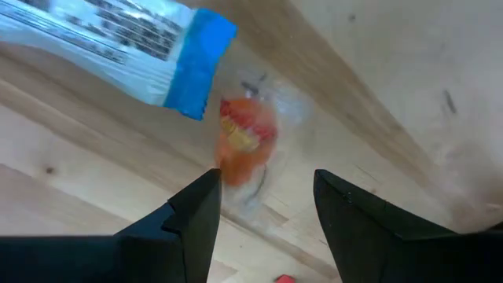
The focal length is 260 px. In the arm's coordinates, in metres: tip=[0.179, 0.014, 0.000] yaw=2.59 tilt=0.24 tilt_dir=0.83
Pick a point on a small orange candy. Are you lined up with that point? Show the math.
Small orange candy: pixel (244, 141)
Spot straight below the gripper: (273, 168)
Gap right in the picture ≈ -0.013 m
Gap up in the picture ≈ 0.015 m
Picture right, in the arm's axes = (cos(yaw), sin(yaw)) = (cos(2.59), sin(2.59)) = (-0.852, 0.524)
Picture up, in the arm's axes = (-sin(yaw), cos(yaw)) = (-0.524, -0.852)
Move = gap right × picture right + gap up × picture up = -0.013 × (-0.852, 0.524) + 0.015 × (-0.524, -0.852) = (0.003, -0.020) m
New position = tip + move = (0.179, 0.014) + (0.003, -0.020) = (0.182, -0.006) m
Length of the move = √(0.003² + (-0.020)²) = 0.02022 m
Lined up (within 0.02 m)? 0.02022 ≥ 0.02, so no
